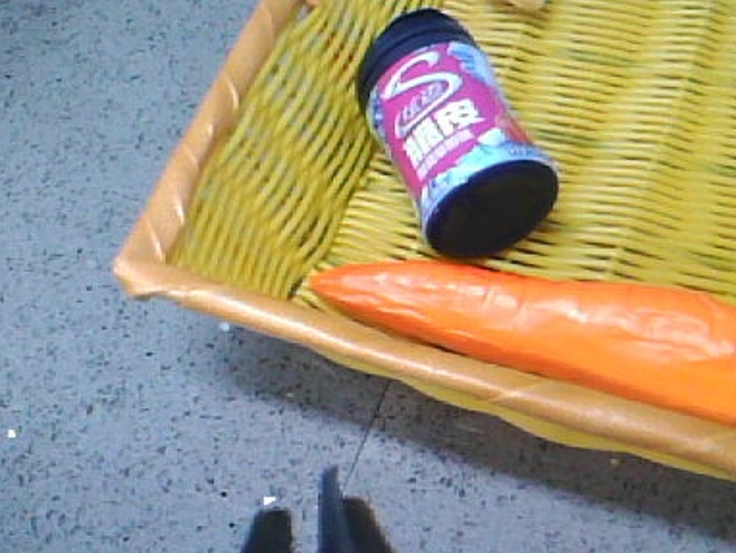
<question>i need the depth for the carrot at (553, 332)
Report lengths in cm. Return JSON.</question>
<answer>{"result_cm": 28.8}</answer>
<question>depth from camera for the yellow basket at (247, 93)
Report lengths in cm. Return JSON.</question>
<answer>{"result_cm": 31.5}</answer>
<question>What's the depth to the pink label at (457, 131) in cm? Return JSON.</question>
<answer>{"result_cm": 31.4}</answer>
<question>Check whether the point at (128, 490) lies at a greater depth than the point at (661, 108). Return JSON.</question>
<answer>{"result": false}</answer>
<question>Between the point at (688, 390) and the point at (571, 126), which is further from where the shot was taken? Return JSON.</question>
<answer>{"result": "point at (571, 126)"}</answer>
